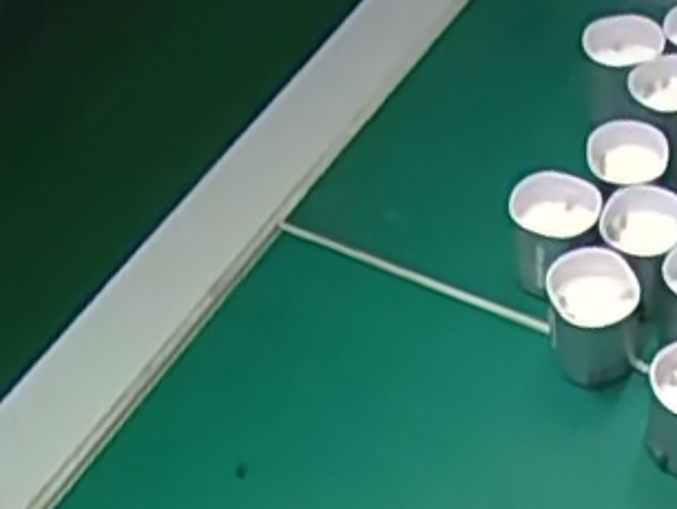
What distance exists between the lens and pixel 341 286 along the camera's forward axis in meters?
0.465

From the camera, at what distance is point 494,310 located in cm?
44.4

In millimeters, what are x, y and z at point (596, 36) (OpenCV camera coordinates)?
(99, -84, 482)

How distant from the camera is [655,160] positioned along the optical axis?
1.480 feet

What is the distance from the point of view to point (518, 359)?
43.3 centimetres

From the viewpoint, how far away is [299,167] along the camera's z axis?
622mm

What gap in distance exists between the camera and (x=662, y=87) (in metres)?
0.470

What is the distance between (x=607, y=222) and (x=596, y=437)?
72mm

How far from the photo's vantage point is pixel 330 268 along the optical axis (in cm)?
47.0

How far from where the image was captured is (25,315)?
1.368m

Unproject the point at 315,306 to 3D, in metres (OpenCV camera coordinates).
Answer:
(-0.008, 0.019, 0.465)

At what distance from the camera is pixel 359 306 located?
0.460 m

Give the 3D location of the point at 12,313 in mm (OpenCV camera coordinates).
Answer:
(-334, 60, 1368)
